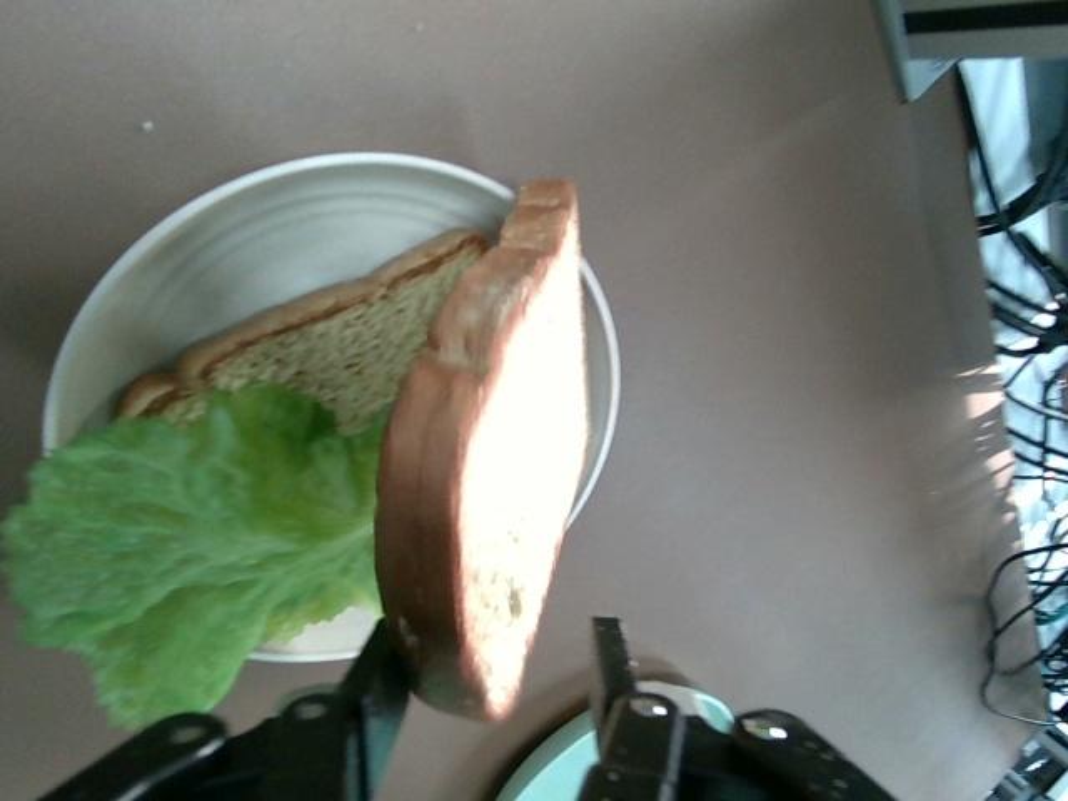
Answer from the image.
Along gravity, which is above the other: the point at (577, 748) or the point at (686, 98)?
The point at (577, 748)
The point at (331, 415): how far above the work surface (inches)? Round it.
1 in
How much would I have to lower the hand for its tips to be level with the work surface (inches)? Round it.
5 in
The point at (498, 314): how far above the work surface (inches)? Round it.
5 in
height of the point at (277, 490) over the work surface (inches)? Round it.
2 in
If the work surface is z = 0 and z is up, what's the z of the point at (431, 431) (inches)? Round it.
6 in
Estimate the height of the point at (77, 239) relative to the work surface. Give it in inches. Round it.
0 in
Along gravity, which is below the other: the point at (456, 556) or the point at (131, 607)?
The point at (131, 607)
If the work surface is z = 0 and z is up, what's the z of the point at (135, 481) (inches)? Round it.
2 in
